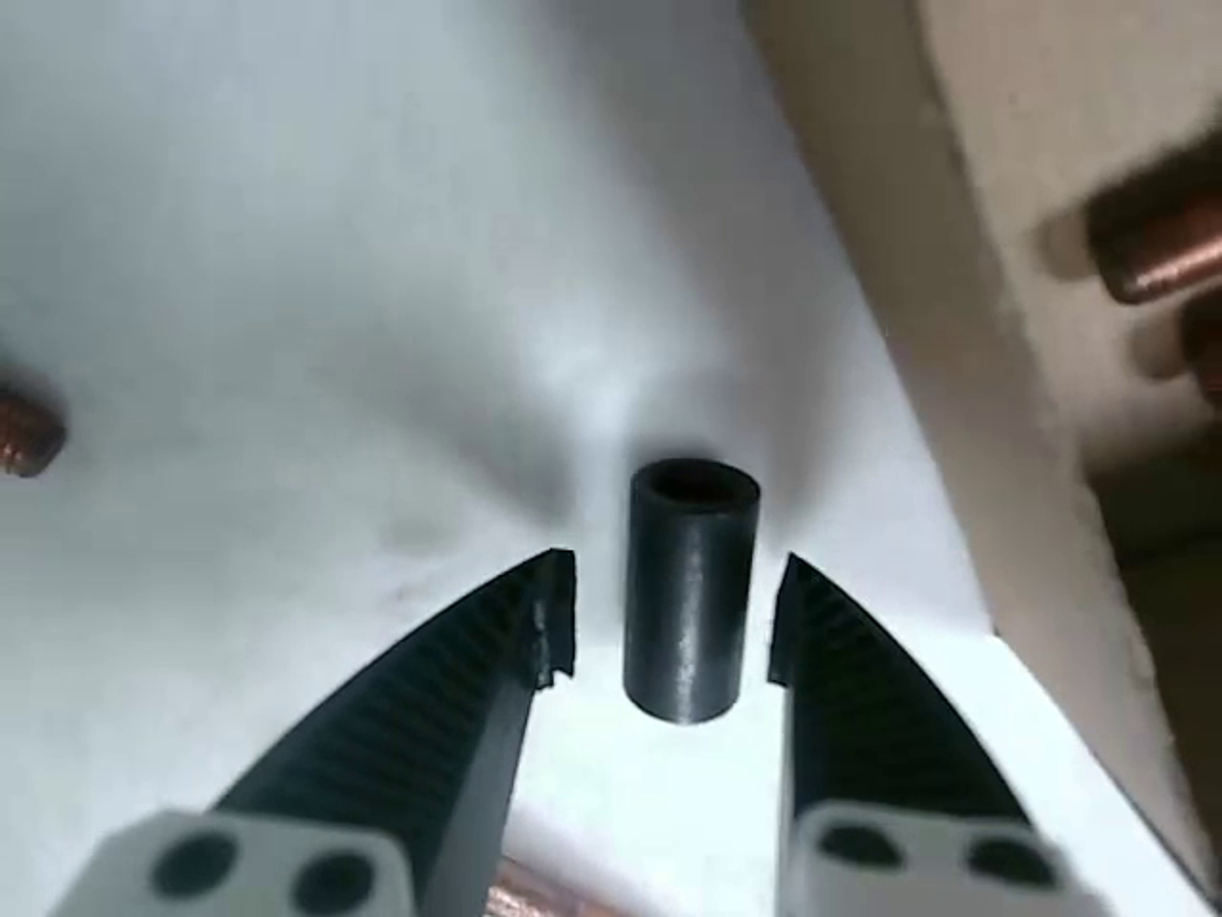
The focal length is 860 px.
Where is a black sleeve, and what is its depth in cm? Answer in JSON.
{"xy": [692, 575], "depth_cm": 10.9}
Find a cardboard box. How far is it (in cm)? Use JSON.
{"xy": [917, 325], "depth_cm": 9.4}
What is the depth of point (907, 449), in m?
0.120
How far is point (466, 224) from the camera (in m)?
0.108
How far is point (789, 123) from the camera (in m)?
0.104
